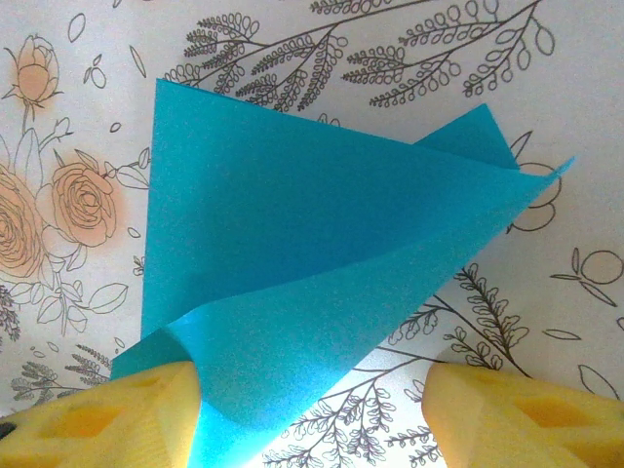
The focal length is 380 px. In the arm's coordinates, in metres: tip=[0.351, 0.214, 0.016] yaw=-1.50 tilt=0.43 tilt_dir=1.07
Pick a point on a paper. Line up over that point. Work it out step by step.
Paper: pixel (292, 263)
Where the gripper would land: (319, 378)
Error right in the image ≈ -0.006 m
Error up in the image ≈ 0.029 m
Image right, in the arm's axes = (cos(yaw), sin(yaw)) = (cos(-1.50), sin(-1.50)) = (0.071, -0.997)
Image up, in the arm's axes = (-sin(yaw), cos(yaw)) = (0.997, 0.071)
Move = error right × image right + error up × image up = -0.006 × (0.071, -0.997) + 0.029 × (0.997, 0.071) = (0.028, 0.008) m
Target = tip + move = (0.351, 0.214) + (0.028, 0.008) = (0.379, 0.222) m
Distance to move = √(0.028² + 0.008²) = 0.029 m
Lined up before the move (within 0.02 m)? 0.029 ≥ 0.02, so no
